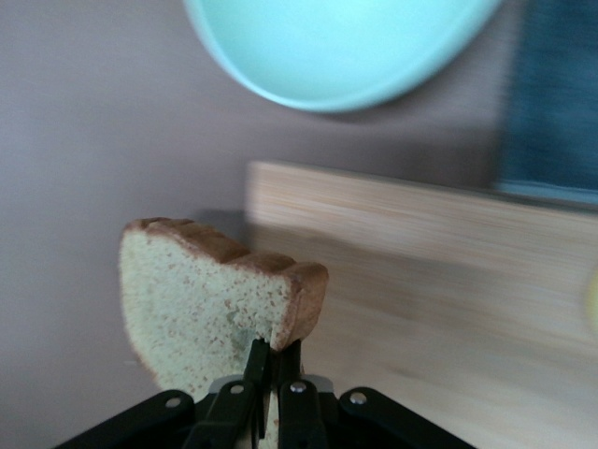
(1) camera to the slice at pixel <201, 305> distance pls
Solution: Roughly 17.5 centimetres from the viewpoint.
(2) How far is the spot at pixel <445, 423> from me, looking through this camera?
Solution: Around 20.4 centimetres.
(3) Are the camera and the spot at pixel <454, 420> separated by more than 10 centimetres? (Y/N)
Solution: Y
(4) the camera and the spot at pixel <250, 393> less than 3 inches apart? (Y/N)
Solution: N
